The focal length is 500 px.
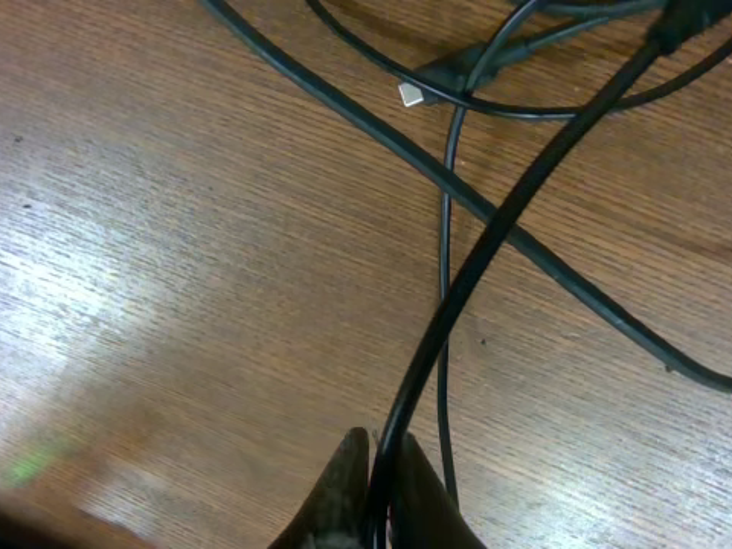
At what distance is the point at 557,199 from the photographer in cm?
16.1

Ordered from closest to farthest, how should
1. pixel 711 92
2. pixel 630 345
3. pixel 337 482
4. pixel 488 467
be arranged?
1. pixel 337 482
2. pixel 711 92
3. pixel 630 345
4. pixel 488 467

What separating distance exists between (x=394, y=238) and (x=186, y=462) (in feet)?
0.459

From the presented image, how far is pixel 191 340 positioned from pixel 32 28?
0.133 metres

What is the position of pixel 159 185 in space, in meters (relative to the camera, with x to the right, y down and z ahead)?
(-0.079, -0.034, 0.193)

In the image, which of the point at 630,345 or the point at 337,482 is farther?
the point at 630,345

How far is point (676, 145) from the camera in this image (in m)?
0.149

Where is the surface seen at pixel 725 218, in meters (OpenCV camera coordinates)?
(0.113, -0.018, 0.151)

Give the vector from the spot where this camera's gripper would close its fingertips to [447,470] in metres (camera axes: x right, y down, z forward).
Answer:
(0.029, 0.043, 0.099)

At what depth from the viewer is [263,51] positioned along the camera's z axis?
6.76 inches

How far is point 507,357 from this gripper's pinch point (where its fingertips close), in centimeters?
9.6

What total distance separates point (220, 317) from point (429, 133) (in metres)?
0.109

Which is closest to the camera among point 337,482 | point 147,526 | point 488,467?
point 337,482

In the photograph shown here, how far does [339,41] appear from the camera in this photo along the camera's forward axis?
0.165 metres

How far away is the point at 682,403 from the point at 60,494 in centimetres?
27.9

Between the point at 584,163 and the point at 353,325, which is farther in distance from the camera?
the point at 353,325

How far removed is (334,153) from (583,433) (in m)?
0.136

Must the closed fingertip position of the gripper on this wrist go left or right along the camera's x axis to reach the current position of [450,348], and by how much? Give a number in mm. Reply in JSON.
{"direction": "right", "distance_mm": 28}

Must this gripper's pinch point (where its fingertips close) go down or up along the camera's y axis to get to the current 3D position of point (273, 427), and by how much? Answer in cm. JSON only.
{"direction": "down", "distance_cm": 2.9}

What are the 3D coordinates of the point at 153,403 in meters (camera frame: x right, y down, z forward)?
(-0.093, 0.056, 0.219)

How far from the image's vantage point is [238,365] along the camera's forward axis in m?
0.205

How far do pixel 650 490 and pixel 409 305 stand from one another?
112 mm

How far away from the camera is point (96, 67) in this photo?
0.188m

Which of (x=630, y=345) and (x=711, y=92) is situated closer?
(x=711, y=92)

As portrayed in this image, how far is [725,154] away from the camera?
14.6cm

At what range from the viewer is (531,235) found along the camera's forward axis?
16.5cm

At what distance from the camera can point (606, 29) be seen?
0.480 ft
